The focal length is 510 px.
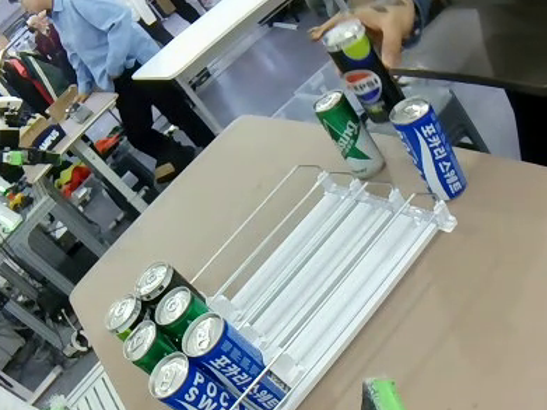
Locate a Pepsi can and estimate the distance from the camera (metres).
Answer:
[357,58], 0.632 metres

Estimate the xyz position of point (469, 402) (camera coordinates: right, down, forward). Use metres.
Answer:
(0.189, 0.183, 0.433)

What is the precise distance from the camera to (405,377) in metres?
0.49

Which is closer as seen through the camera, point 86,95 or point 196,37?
point 196,37

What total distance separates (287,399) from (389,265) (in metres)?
0.20

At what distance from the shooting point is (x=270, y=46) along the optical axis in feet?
13.57

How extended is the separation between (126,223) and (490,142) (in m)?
2.41

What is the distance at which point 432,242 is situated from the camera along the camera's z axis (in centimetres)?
60.6

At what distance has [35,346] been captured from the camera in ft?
10.18

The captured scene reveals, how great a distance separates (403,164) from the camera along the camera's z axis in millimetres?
744

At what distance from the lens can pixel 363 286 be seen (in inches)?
23.96

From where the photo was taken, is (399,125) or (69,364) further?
(69,364)

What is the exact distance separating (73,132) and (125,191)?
0.43m

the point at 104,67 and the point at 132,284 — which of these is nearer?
the point at 132,284

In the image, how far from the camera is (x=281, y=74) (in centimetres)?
350.9

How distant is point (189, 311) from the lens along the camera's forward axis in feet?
1.77

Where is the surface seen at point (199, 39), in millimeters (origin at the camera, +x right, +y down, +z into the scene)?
(-317, -728, 2137)

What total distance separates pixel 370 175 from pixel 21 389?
273.9 centimetres
